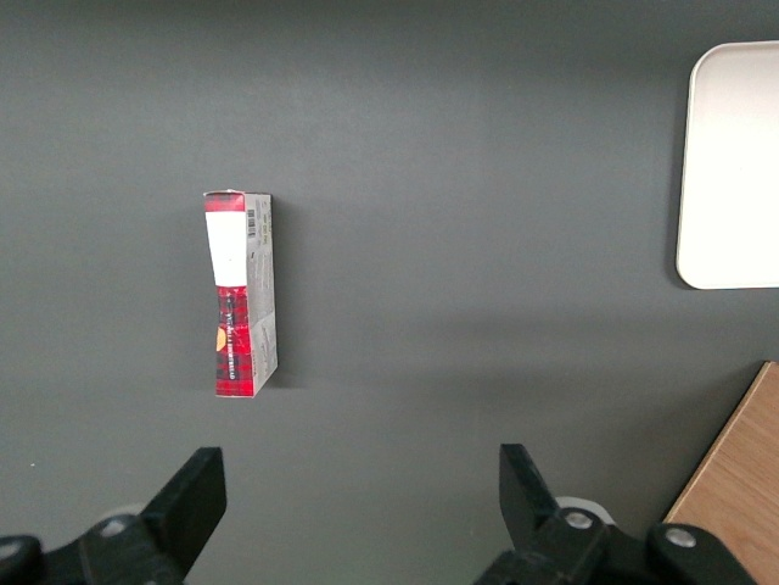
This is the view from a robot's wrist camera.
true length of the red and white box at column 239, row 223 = 20.6 centimeters
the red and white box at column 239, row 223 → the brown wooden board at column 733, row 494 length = 61.1 centimeters
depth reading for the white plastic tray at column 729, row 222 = 54.1 centimeters
